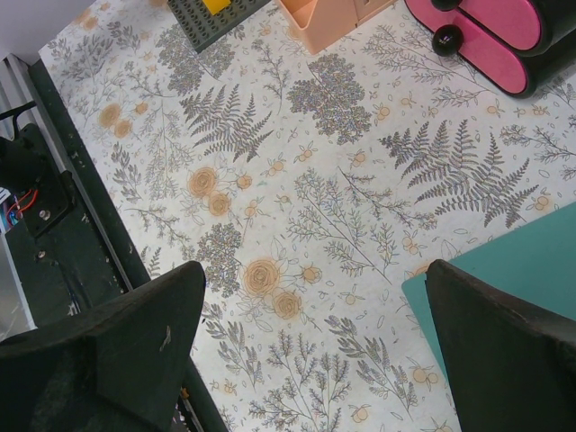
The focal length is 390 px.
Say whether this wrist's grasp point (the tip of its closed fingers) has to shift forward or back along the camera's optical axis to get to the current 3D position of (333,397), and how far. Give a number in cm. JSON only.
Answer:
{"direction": "forward", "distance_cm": 19.4}

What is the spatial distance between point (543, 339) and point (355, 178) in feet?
1.128

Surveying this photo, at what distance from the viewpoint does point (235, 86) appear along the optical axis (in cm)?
51.3

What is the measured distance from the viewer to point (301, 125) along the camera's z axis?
0.455 meters

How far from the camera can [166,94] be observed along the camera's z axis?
0.556m

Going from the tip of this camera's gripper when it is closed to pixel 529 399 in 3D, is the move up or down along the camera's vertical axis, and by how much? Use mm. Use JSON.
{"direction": "down", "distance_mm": 17}

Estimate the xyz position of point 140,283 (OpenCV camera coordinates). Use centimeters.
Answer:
(-17.2, 8.0, 46.8)

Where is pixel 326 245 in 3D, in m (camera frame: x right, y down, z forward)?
(0.039, 0.030, 0.394)

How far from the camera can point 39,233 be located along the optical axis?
54.2 cm

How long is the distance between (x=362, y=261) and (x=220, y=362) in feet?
0.573

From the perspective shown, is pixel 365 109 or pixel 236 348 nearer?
pixel 236 348

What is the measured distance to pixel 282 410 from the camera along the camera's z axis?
35.6 cm

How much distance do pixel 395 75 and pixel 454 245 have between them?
0.206 metres

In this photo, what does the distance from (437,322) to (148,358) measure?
0.303ft

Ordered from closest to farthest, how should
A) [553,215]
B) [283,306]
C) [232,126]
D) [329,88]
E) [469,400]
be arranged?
[469,400], [553,215], [283,306], [329,88], [232,126]

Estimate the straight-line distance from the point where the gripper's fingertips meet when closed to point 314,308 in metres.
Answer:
0.238

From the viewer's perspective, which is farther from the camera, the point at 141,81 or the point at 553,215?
the point at 141,81

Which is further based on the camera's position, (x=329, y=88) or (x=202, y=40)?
(x=202, y=40)

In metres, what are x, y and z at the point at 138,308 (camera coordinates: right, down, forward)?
(-0.037, 0.023, 0.098)

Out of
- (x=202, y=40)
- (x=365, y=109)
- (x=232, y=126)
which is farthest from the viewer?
(x=202, y=40)

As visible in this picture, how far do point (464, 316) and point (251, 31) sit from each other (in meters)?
0.523

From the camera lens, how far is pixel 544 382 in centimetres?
6.8

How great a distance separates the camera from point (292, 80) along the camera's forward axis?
18.97 inches

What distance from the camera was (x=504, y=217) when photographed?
1.110ft

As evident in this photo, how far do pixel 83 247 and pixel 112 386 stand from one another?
1.576 feet

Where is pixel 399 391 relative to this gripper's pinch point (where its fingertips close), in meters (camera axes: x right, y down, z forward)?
(0.085, 0.131, 0.175)

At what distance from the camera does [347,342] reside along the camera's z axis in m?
0.354
